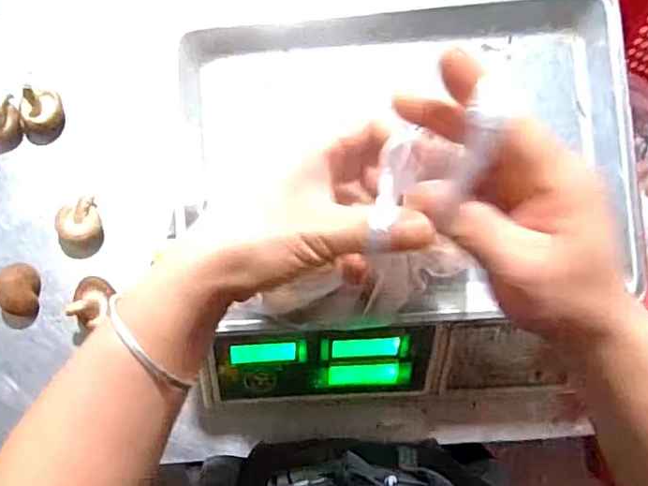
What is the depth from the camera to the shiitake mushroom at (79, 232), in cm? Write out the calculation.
Opposite edges: (80, 197), (80, 259)
Real size across the line of sight ≈ 6.1 cm
Size in pixels = 259 − 197 = 62 px
Focal length ≈ 590 px
Depth = focal length × real size ÷ size in pixels = 590 × 6.1 ÷ 62 = 58.0 cm
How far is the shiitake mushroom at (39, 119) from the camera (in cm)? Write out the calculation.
Opposite edges: (42, 89), (42, 145)
Real size across the line of sight ≈ 5.5 cm
Size in pixels = 145 − 89 = 56 px
Depth = focal length × real size ÷ size in pixels = 590 × 5.5 ÷ 56 = 57.9 cm
